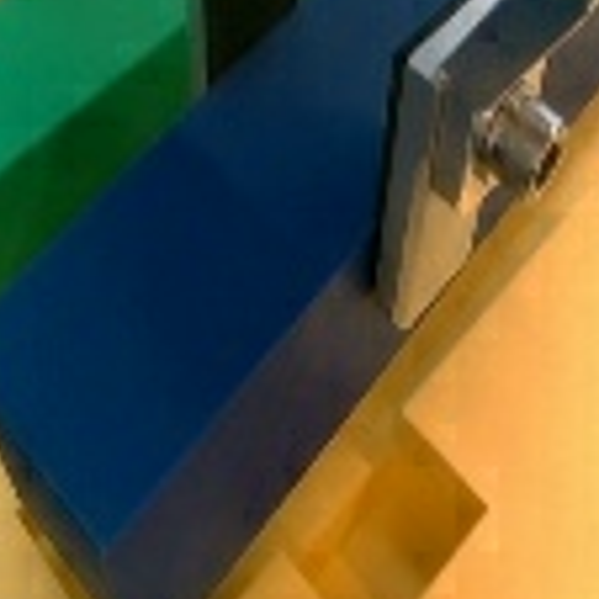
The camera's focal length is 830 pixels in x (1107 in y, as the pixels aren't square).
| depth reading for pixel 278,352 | 12.0 cm |
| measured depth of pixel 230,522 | 13.2 cm |
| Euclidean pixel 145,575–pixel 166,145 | 5.2 cm |
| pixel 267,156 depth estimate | 13.5 cm |
